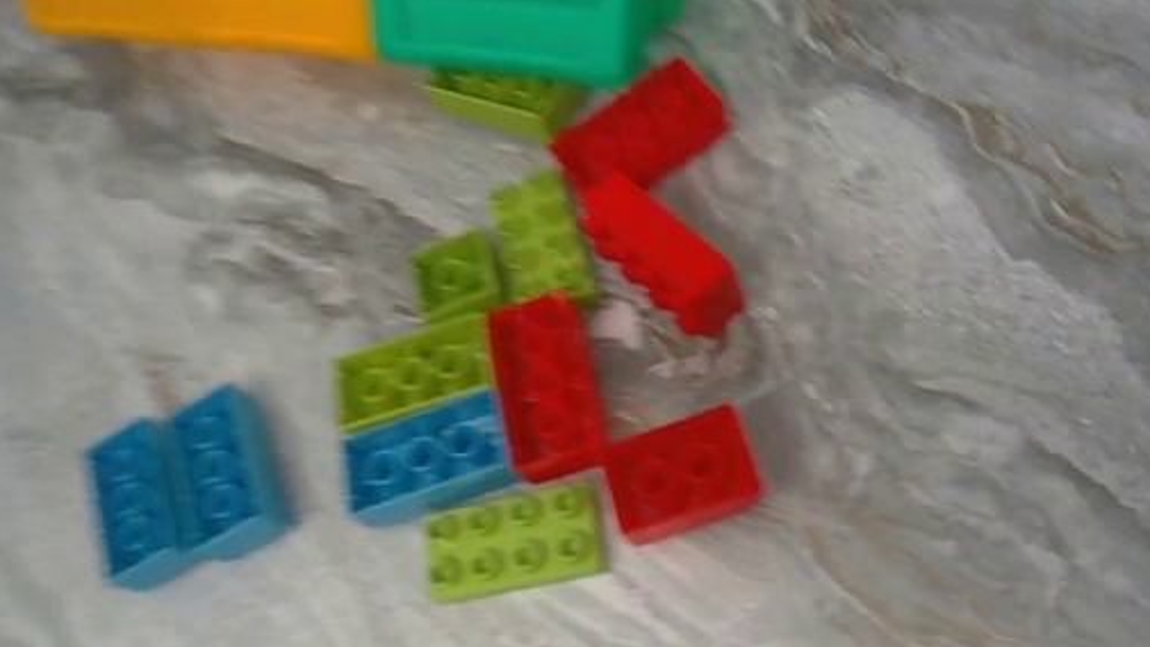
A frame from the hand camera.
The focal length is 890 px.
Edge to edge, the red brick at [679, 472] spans 0.048 m.
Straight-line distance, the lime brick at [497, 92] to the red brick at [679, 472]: 0.191 m.
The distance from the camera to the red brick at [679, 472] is 0.290 m.
